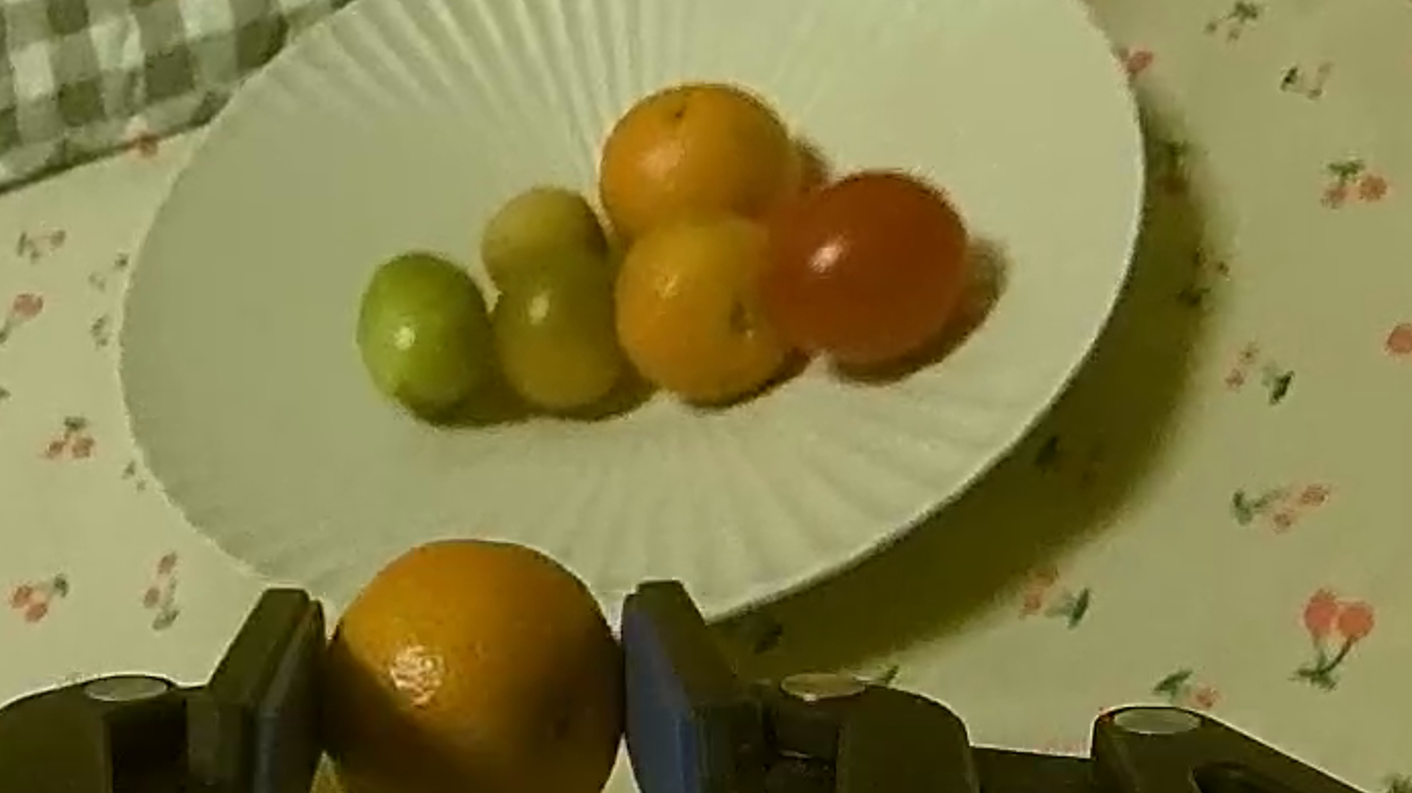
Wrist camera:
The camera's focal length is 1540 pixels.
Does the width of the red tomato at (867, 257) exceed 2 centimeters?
Yes

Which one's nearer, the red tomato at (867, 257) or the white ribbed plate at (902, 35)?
The red tomato

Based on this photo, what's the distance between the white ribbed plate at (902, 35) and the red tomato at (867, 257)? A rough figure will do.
8 centimeters

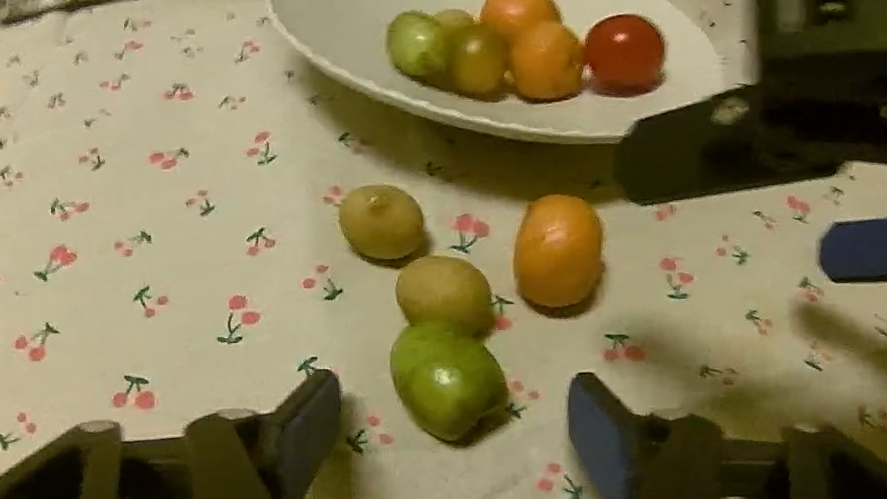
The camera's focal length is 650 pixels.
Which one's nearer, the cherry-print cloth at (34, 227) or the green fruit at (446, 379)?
The green fruit

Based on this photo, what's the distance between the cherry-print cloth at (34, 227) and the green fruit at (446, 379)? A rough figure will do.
17 centimeters

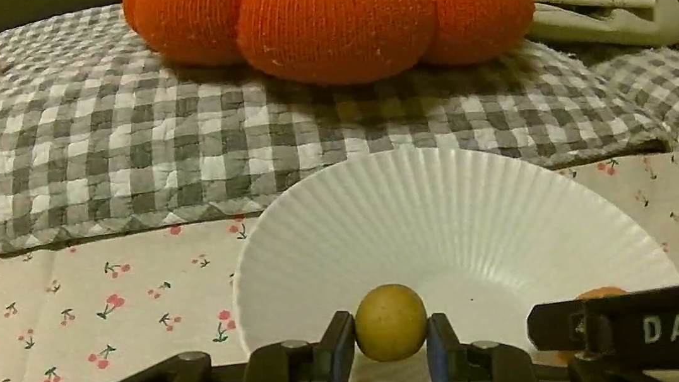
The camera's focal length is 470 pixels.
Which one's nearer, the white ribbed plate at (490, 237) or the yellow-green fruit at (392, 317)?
The yellow-green fruit

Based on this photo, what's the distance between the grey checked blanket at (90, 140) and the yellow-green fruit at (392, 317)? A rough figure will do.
24 centimeters

